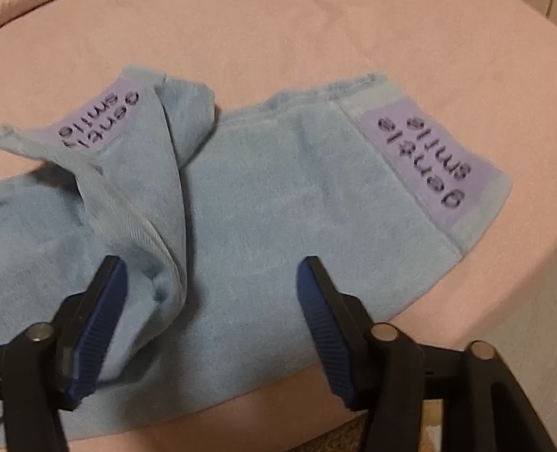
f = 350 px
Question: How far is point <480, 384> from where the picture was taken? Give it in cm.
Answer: Roughly 6.4 centimetres.

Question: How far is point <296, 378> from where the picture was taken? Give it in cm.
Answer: Roughly 13.7 centimetres.

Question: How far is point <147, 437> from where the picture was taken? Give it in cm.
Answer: Roughly 12.3 centimetres.

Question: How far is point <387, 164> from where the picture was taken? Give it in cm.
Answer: Roughly 17.5 centimetres.

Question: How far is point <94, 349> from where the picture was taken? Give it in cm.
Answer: Roughly 7.6 centimetres.

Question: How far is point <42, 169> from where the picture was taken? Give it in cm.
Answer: Roughly 19.4 centimetres.

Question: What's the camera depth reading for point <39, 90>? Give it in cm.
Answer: Roughly 26.4 centimetres.

